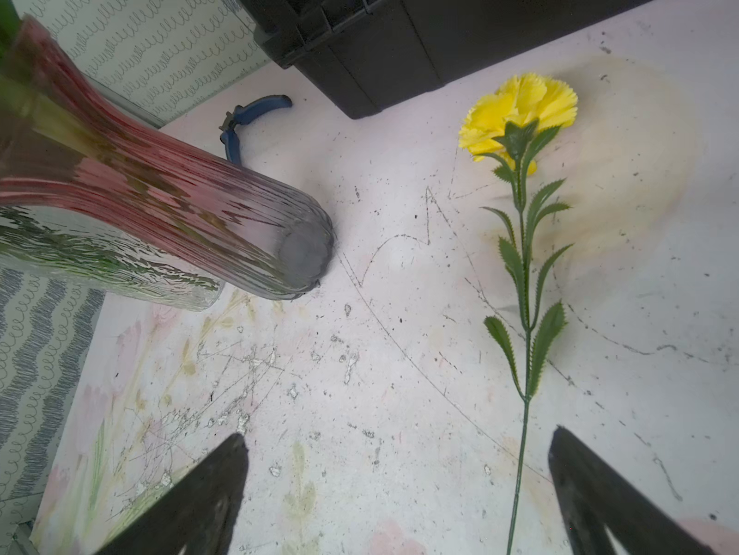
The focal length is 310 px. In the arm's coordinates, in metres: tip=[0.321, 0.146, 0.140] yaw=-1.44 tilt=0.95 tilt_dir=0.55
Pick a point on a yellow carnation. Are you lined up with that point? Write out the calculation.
Yellow carnation: pixel (533, 95)
Spot straight below the gripper: (494, 426)
Error right in the picture ≈ 0.056 m
Error up in the picture ≈ 0.172 m
Picture right, in the arm's axes = (cos(yaw), sin(yaw)) = (cos(-1.44), sin(-1.44)) = (0.130, -0.991)
Picture up, in the arm's axes = (-sin(yaw), cos(yaw)) = (0.991, 0.130)
Move = error right × picture right + error up × picture up = 0.056 × (0.130, -0.991) + 0.172 × (0.991, 0.130) = (0.178, -0.033) m
New position = tip + move = (0.321, 0.146) + (0.178, -0.033) = (0.499, 0.113) m
Length of the move = √(0.178² + (-0.033)²) = 0.181 m
Lined up (within 0.02 m)? 0.181 ≥ 0.02, so no
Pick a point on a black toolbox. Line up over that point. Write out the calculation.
Black toolbox: pixel (376, 51)
Spot straight below the gripper: (494, 426)
Error right in the picture ≈ -0.047 m
Error up in the picture ≈ 0.260 m
Picture right, in the arm's axes = (cos(yaw), sin(yaw)) = (cos(-1.44), sin(-1.44)) = (0.130, -0.991)
Picture up, in the arm's axes = (-sin(yaw), cos(yaw)) = (0.991, 0.130)
Move = error right × picture right + error up × picture up = -0.047 × (0.130, -0.991) + 0.260 × (0.991, 0.130) = (0.252, 0.080) m
New position = tip + move = (0.321, 0.146) + (0.252, 0.080) = (0.573, 0.226) m
Length of the move = √(0.252² + 0.080²) = 0.264 m
Lined up before the move (within 0.02 m)? 0.264 ≥ 0.02, so no
